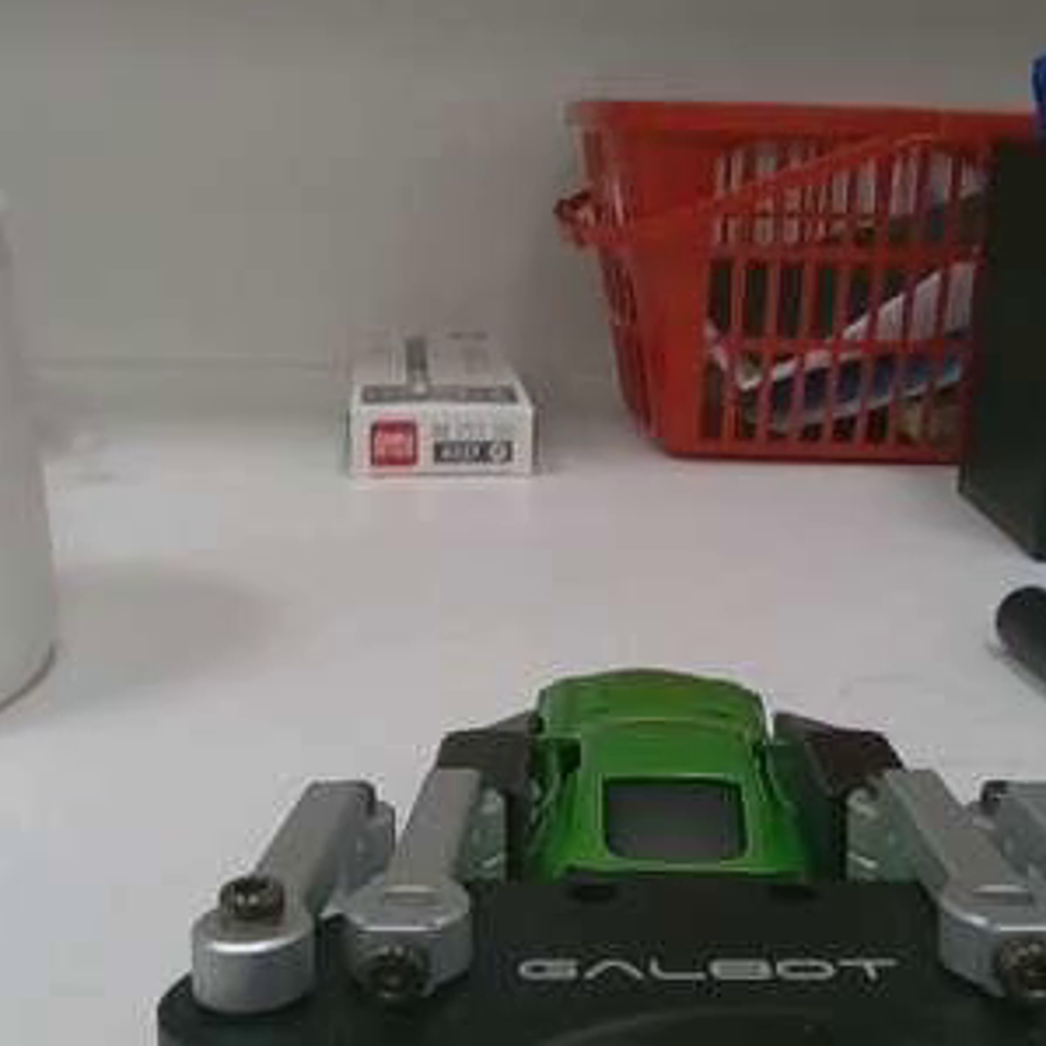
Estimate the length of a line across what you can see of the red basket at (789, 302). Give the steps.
True size ≈ 11.3 cm
Edges: (784, 461), (796, 105)
Size in pixels = sqrt((796 - 784)^2 + (461 - 105)^2) = 356 px
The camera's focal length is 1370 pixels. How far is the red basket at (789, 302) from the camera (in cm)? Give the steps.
Distance from the camera = focal length * true size / size in pixels = 1370 * 11.3 / 356 = 43.5 cm
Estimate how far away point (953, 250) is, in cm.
42.0
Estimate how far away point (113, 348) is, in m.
0.561
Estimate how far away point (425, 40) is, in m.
0.542
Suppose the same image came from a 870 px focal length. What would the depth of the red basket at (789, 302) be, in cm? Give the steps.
Distance from the camera = focal length * true size / size in pixels = 870 * 11.3 / 356 = 27.6 cm
